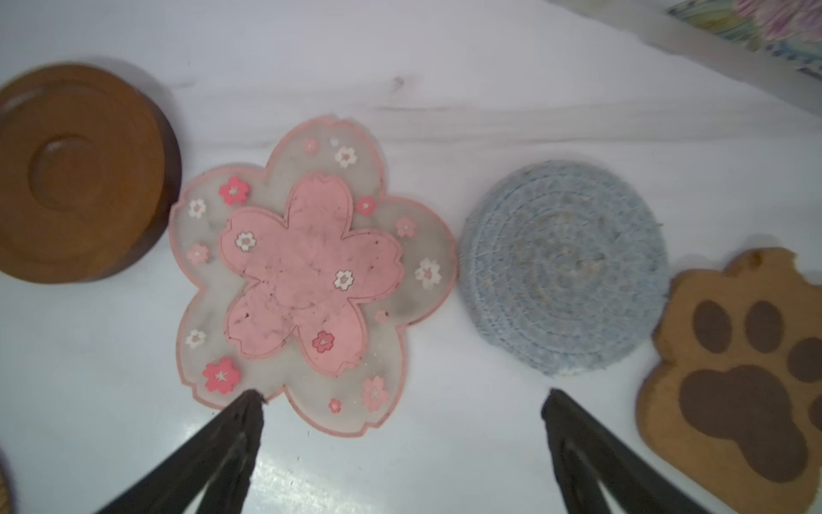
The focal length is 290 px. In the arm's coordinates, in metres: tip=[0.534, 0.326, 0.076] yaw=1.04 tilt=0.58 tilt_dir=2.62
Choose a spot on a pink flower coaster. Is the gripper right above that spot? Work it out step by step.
Pink flower coaster: pixel (318, 263)
Going straight down, the gripper lands at: (398, 359)
Gap right in the picture ≈ -0.043 m
Gap up in the picture ≈ 0.046 m
Picture right, in the arm's axes = (cos(yaw), sin(yaw)) = (cos(1.04), sin(1.04)) = (0.506, 0.862)
Picture up, in the arm's axes = (-sin(yaw), cos(yaw)) = (-0.862, 0.506)
Move = gap right · picture right + gap up · picture up = -0.043 · (0.506, 0.862) + 0.046 · (-0.862, 0.506) = (-0.061, -0.014) m
Target = tip + move = (0.534, 0.326) + (-0.061, -0.014) = (0.473, 0.312) m
Length of the move = √((-0.061)² + (-0.014)²) = 0.063 m
Lined up (within 0.02 m)? 0.063 ≥ 0.02, so no
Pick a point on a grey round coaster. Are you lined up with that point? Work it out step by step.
Grey round coaster: pixel (563, 273)
Going straight down, the gripper lands at: (398, 359)
Gap right in the picture ≈ 0.086 m
Gap up in the picture ≈ 0.041 m
Picture right, in the arm's axes = (cos(yaw), sin(yaw)) = (cos(1.04), sin(1.04)) = (0.506, 0.862)
Picture up, in the arm's axes = (-sin(yaw), cos(yaw)) = (-0.862, 0.506)
Move = gap right · picture right + gap up · picture up = 0.086 · (0.506, 0.862) + 0.041 · (-0.862, 0.506) = (0.008, 0.095) m
Target = tip + move = (0.534, 0.326) + (0.008, 0.095) = (0.542, 0.421) m
Length of the move = √(0.008² + 0.095²) = 0.095 m
Lined up (within 0.02 m)? 0.095 ≥ 0.02, so no
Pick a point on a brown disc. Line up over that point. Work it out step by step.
Brown disc: pixel (90, 152)
Going straight down, the gripper lands at: (398, 359)
Gap right in the picture ≈ -0.165 m
Gap up in the picture ≈ 0.101 m
Picture right, in the arm's axes = (cos(yaw), sin(yaw)) = (cos(1.04), sin(1.04)) = (0.506, 0.862)
Picture up, in the arm's axes = (-sin(yaw), cos(yaw)) = (-0.862, 0.506)
Move = gap right · picture right + gap up · picture up = -0.165 · (0.506, 0.862) + 0.101 · (-0.862, 0.506) = (-0.171, -0.091) m
Target = tip + move = (0.534, 0.326) + (-0.171, -0.091) = (0.363, 0.235) m
Length of the move = √((-0.171)² + (-0.091)²) = 0.194 m
Lined up to begin with (within 0.02 m)? 0.194 ≥ 0.02, so no
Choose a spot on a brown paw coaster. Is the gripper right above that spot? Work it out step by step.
Brown paw coaster: pixel (729, 407)
Going straight down, the gripper lands at: (398, 359)
Gap right in the picture ≈ 0.166 m
Gap up in the picture ≈ -0.022 m
Picture right, in the arm's axes = (cos(yaw), sin(yaw)) = (cos(1.04), sin(1.04)) = (0.506, 0.862)
Picture up, in the arm's axes = (-sin(yaw), cos(yaw)) = (-0.862, 0.506)
Move = gap right · picture right + gap up · picture up = 0.166 · (0.506, 0.862) + (-0.022) · (-0.862, 0.506) = (0.103, 0.132) m
Target = tip + move = (0.534, 0.326) + (0.103, 0.132) = (0.637, 0.458) m
Length of the move = √(0.103² + 0.132²) = 0.167 m
Lined up (within 0.02 m)? 0.167 ≥ 0.02, so no
